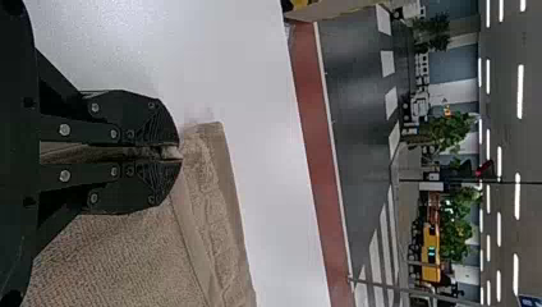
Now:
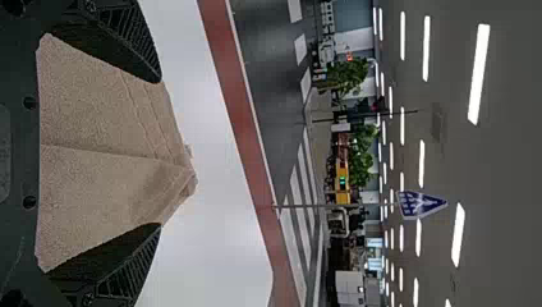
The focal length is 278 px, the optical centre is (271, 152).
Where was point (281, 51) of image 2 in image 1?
[371, 105]
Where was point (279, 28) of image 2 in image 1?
[370, 81]
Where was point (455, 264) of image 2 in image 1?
out of view
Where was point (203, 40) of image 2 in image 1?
[305, 176]
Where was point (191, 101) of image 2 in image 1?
[279, 276]
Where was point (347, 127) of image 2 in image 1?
[439, 186]
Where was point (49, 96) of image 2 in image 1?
out of view
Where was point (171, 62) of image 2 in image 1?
[261, 233]
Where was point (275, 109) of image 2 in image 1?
[359, 167]
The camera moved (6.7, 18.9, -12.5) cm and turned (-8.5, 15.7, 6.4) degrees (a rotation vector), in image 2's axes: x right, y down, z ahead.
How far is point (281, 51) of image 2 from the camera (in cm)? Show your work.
Match in image 1: (371, 105)
Lens distortion: small
Corrected for the turn = (371, 105) rotated by (8.5, -15.7, -6.4) degrees = (285, 58)
Shift in y = 58 - 51 = 7 px, too small to triangulate
Depth by eye ≈ 505.2 cm
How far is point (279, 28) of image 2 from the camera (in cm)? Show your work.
Match in image 1: (370, 81)
Lens distortion: small
Corrected for the turn = (370, 81) rotated by (8.5, -15.7, -6.4) degrees = (282, 34)
Shift in y = 34 - 28 = 6 px, too small to triangulate
Depth by eye ≈ 497.1 cm
